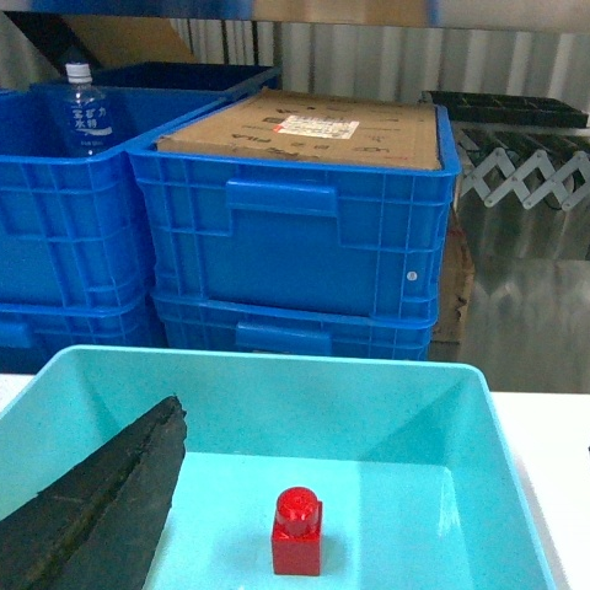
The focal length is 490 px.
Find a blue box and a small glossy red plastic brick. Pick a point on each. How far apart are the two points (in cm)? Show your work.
Blue box: pixel (327, 239), depth ≈ 48.4 cm
Small glossy red plastic brick: pixel (300, 509), depth ≈ 30.5 cm
Offset across the image ≈ 19.2 cm
Depth offset = 48.4 − 30.5 = 17.9 cm
Straight-line distance = √(offset across the image² + depth offset²) = √(19.2² + 17.9²) = 26.2 cm
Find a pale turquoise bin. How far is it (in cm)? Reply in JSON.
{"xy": [398, 445], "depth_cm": 39.8}
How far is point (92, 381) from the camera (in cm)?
38.1
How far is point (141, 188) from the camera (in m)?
0.48
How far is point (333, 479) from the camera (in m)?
0.39
